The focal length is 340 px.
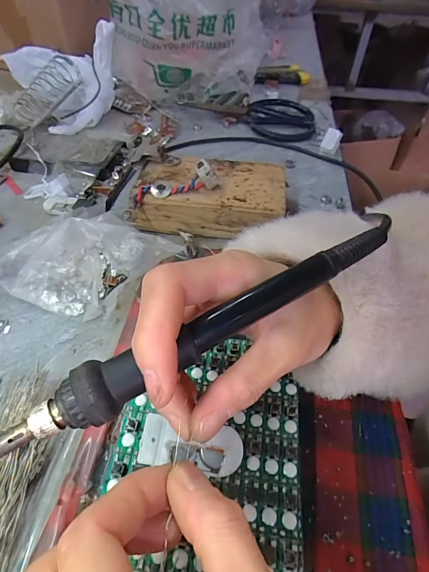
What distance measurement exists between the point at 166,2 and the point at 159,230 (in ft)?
0.922

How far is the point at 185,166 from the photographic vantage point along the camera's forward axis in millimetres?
348

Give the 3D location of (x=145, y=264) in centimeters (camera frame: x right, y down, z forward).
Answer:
(-5.2, -1.6, 26.3)

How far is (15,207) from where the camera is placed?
36.3 cm

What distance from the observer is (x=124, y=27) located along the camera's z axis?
0.431 meters

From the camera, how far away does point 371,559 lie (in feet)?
0.576

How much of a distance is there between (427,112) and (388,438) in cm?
174.7

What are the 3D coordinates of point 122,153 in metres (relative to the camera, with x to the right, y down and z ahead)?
(-0.113, -0.164, 0.426)

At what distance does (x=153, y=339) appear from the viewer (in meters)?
0.116

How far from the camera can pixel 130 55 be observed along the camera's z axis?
18.01 inches

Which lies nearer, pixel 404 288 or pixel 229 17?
pixel 404 288

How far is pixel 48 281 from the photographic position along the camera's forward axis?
0.933 ft

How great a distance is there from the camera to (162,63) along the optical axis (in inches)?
17.95

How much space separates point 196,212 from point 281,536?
0.246m

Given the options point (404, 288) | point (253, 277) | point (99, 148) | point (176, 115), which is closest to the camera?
point (253, 277)

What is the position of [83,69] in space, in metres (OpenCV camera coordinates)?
(-0.170, -0.282, 0.448)

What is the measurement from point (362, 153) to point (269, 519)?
5.708 feet

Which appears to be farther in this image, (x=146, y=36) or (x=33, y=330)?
(x=146, y=36)

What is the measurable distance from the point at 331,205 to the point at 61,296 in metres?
0.289

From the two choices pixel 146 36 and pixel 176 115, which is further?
pixel 176 115

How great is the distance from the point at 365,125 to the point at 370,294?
5.890 feet

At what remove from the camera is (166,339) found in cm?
11.7

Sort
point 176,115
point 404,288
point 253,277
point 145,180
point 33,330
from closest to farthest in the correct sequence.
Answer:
point 253,277 → point 404,288 → point 33,330 → point 145,180 → point 176,115
